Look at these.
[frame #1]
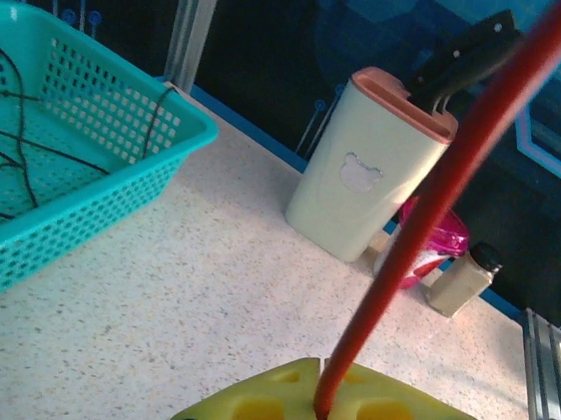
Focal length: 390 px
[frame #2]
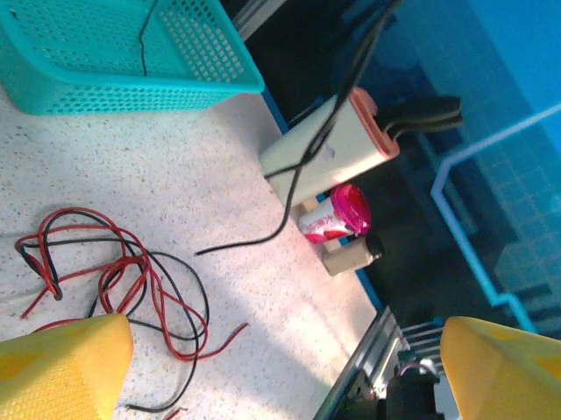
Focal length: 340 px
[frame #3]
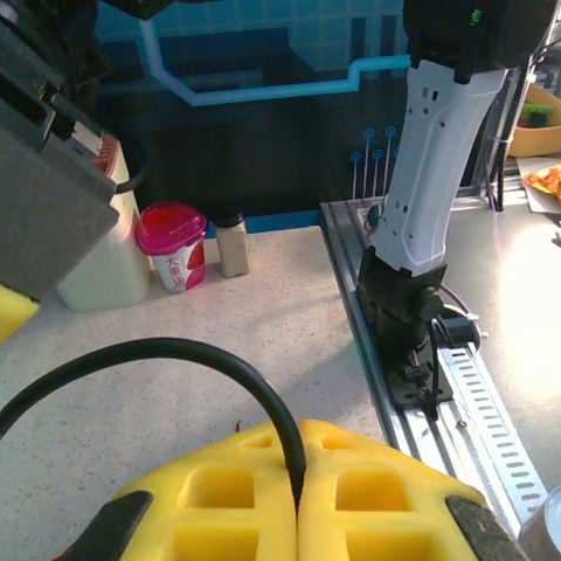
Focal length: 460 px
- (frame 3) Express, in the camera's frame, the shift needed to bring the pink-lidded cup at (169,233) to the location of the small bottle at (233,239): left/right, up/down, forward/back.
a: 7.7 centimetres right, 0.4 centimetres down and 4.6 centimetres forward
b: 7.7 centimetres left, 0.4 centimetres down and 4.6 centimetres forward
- a
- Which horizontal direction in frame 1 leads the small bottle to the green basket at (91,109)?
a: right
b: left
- b
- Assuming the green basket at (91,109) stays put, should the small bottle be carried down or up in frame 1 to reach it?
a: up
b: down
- a
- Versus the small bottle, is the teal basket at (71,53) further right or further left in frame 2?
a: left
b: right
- a
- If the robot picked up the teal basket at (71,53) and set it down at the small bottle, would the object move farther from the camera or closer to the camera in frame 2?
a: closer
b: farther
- b
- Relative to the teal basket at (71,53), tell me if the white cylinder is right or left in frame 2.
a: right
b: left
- a
